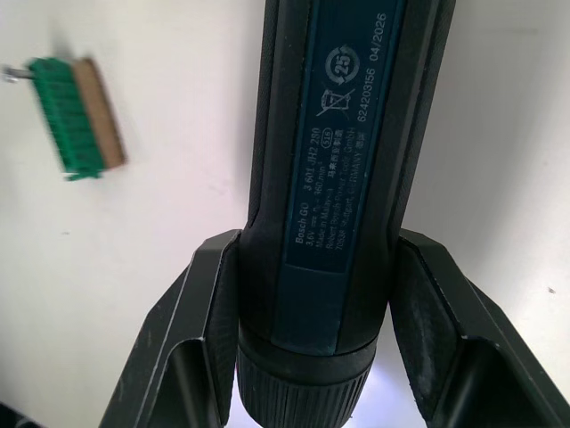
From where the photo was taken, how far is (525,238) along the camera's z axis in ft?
0.308

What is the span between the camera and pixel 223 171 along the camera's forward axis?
0.417 feet

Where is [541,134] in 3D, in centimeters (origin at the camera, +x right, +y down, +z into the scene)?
(6.4, -1.9, 8.6)

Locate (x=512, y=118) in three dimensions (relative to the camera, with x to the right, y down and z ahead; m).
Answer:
(0.057, -0.023, 0.087)

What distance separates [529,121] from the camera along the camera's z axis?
86mm

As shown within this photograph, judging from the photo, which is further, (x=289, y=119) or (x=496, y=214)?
(x=496, y=214)

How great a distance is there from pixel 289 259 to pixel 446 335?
33mm

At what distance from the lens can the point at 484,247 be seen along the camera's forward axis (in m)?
0.098

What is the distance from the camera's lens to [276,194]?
7.1 cm

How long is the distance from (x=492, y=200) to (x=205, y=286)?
78 millimetres

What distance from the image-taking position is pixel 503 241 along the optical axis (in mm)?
96

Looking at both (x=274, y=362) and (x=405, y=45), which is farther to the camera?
(x=274, y=362)

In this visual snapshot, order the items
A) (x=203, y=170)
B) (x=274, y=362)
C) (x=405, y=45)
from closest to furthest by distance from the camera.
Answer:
1. (x=405, y=45)
2. (x=274, y=362)
3. (x=203, y=170)

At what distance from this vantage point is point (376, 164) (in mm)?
67

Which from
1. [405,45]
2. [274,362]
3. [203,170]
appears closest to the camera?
[405,45]

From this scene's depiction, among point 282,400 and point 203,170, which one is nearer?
point 282,400

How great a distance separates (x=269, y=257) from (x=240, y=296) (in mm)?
16

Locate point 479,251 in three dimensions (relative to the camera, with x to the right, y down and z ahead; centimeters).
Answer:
(5.5, 1.2, 9.9)

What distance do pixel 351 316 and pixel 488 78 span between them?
0.067 meters

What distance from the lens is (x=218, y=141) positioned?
0.124 m

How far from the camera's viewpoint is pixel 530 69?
83 millimetres

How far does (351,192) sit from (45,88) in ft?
0.433
